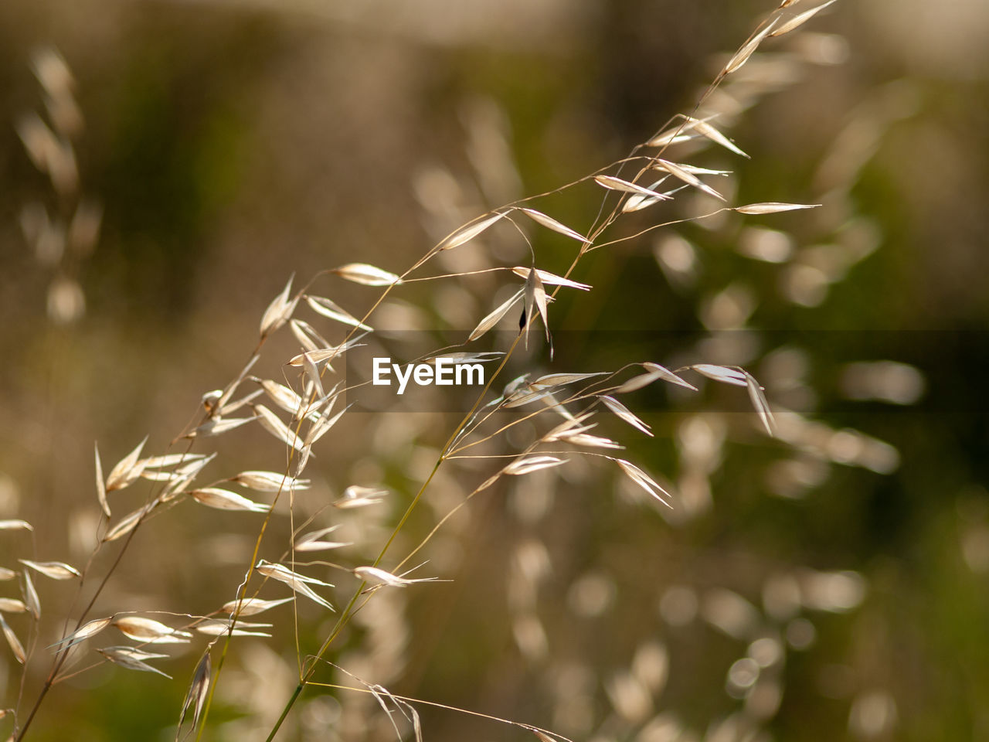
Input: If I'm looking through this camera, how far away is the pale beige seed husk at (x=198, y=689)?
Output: Approx. 0.204 m.
